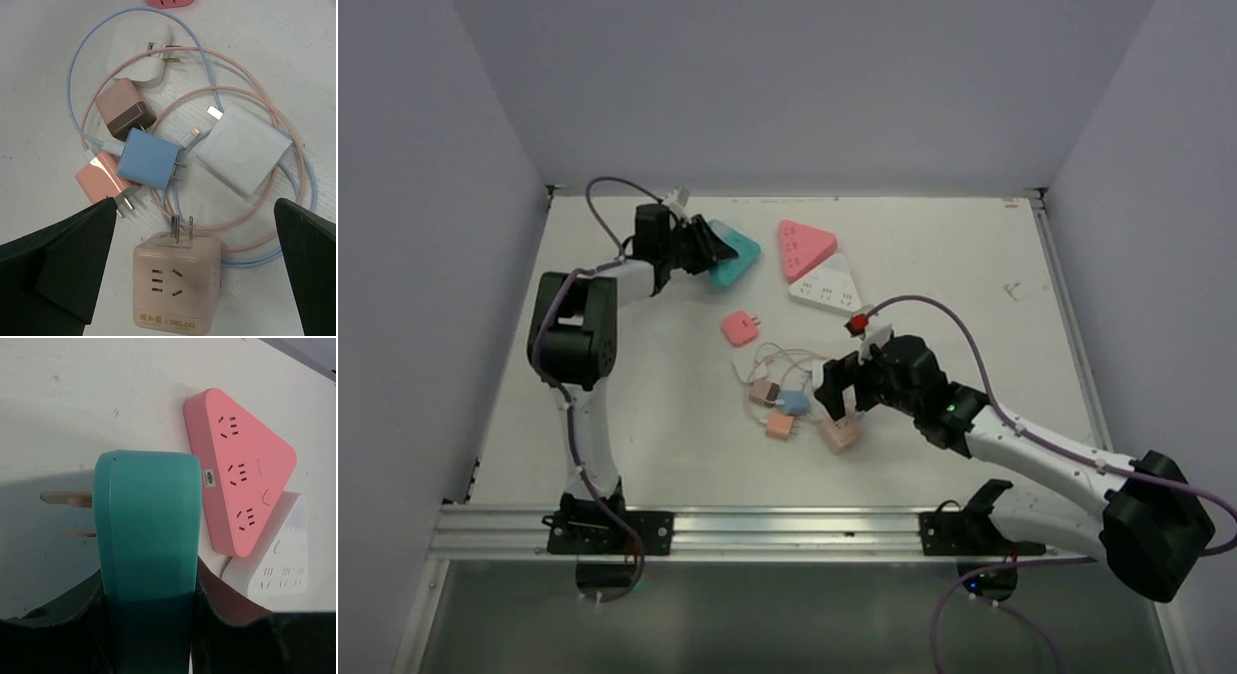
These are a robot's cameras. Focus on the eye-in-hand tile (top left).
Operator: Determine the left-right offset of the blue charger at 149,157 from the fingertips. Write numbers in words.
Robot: left by thirty-seven millimetres
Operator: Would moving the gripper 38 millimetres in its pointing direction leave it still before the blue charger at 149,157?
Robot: yes
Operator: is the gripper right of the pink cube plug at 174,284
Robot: yes
